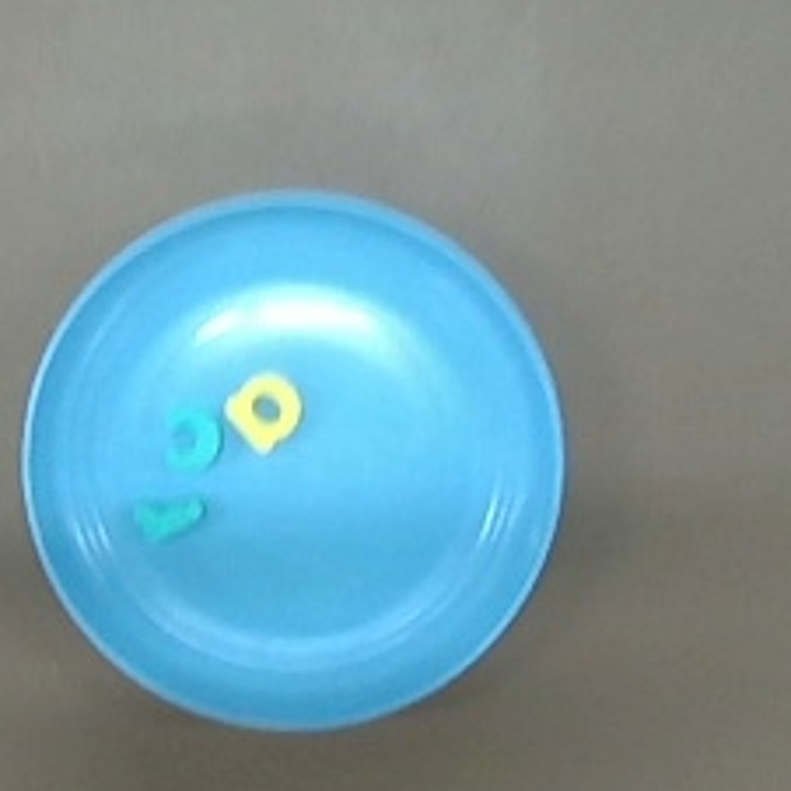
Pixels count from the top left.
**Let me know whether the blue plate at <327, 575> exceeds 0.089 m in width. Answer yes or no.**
Yes

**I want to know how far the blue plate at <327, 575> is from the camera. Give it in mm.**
516

